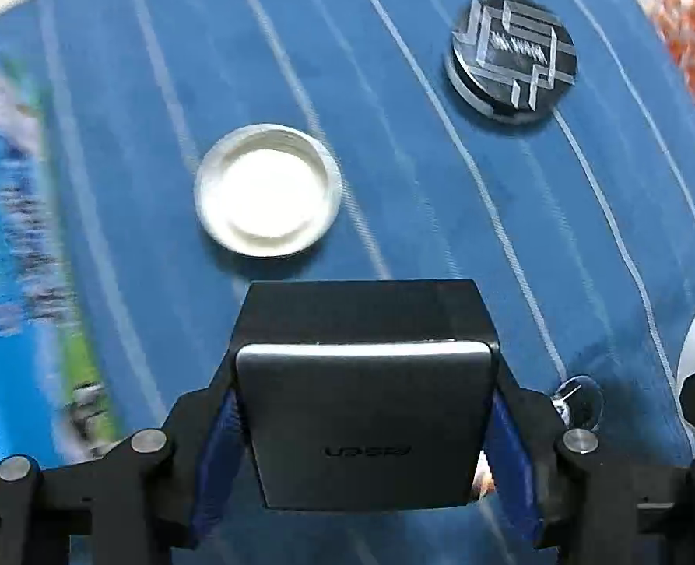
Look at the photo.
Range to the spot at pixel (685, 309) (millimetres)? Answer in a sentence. Measured from the camera, the spot at pixel (685, 309) is 244 millimetres away.
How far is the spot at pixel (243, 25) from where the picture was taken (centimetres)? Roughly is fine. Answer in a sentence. The spot at pixel (243, 25) lies at roughly 25 centimetres from the camera.
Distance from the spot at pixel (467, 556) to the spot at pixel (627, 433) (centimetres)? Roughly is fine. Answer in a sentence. The distance from the spot at pixel (627, 433) to the spot at pixel (467, 556) is 11 centimetres.
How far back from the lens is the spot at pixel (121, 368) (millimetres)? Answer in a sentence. Seen from the camera, the spot at pixel (121, 368) lies at a depth of 226 millimetres.
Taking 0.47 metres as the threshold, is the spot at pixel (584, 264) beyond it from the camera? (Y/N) N
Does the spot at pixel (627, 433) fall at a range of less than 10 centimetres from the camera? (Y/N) N
